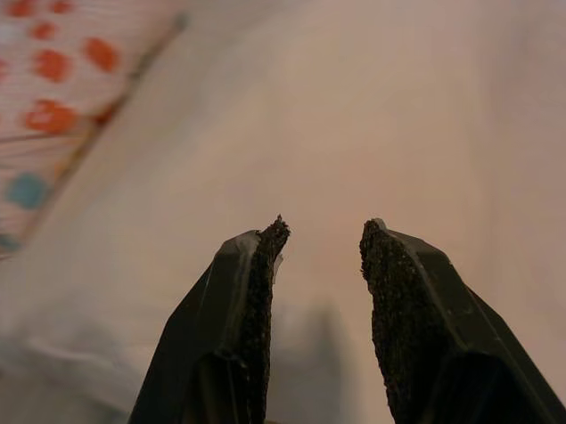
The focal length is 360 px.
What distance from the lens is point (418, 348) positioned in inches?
2.74

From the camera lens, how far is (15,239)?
52.4 centimetres

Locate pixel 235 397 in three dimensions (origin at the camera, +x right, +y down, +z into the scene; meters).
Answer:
(-0.008, 0.033, 0.064)

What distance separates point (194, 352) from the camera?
0.200ft

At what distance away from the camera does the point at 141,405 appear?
5.8 cm

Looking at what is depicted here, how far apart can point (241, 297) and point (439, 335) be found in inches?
1.43

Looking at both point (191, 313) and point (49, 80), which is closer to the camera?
point (191, 313)

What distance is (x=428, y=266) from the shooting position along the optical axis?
0.074 meters

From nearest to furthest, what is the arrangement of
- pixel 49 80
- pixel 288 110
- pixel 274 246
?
pixel 274 246, pixel 288 110, pixel 49 80

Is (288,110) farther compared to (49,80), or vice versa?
(49,80)

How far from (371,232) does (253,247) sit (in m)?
0.039

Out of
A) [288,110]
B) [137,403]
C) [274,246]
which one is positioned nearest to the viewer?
[137,403]

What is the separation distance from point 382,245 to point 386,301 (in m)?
0.014

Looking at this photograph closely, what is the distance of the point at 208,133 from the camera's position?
0.297m

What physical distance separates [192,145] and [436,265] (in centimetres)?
25.2

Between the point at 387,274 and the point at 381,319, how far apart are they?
11mm

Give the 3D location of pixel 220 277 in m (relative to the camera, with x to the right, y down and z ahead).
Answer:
(-0.013, 0.013, 0.074)

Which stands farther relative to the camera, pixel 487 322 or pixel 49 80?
pixel 49 80

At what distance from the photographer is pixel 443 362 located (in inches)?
2.45

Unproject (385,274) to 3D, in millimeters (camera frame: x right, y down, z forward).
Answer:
(25, 15, 90)

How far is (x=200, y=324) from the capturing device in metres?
0.066

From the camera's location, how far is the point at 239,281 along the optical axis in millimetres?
73
